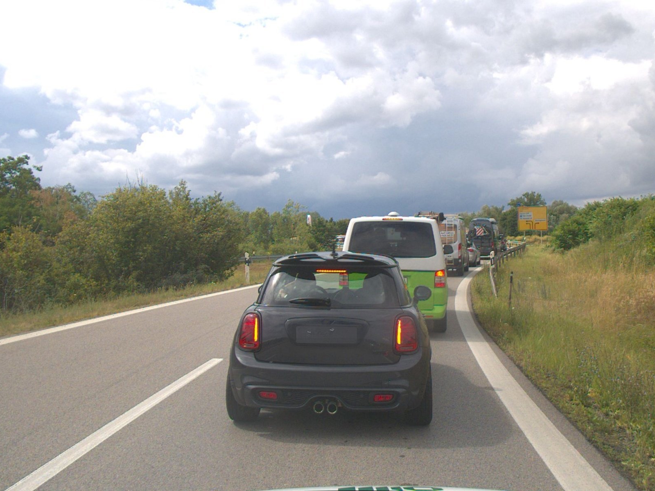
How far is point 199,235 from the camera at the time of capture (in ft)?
109

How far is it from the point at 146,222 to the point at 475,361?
21557 mm

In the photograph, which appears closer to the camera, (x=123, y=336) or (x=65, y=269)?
(x=123, y=336)

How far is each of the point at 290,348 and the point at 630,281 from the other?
13.5 meters

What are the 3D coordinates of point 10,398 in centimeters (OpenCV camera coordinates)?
(-310, 143, 663)

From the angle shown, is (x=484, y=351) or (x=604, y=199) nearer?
(x=484, y=351)

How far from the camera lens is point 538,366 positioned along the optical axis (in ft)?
27.0

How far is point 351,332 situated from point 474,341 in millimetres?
5555

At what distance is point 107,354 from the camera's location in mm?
9168

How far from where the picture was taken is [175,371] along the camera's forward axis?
797 centimetres

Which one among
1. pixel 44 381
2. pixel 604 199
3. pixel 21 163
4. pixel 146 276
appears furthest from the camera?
pixel 21 163

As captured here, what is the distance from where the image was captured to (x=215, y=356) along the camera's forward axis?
903 centimetres

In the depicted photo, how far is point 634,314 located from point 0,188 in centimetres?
7103

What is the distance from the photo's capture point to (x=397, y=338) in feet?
17.2

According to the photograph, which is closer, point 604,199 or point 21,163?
point 604,199

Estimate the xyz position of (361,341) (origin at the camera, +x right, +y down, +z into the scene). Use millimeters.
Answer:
(265, 724, 5203)

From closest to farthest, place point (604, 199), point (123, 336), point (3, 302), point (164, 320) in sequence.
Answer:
point (123, 336) < point (164, 320) < point (3, 302) < point (604, 199)

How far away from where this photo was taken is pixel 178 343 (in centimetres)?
1019

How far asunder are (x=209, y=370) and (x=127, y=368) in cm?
106

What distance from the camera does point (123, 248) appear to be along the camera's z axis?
91.5 feet

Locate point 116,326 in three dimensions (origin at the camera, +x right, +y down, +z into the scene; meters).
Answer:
(-3.82, 1.40, 12.16)

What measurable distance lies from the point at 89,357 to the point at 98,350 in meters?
0.75

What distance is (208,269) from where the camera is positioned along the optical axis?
1271 inches
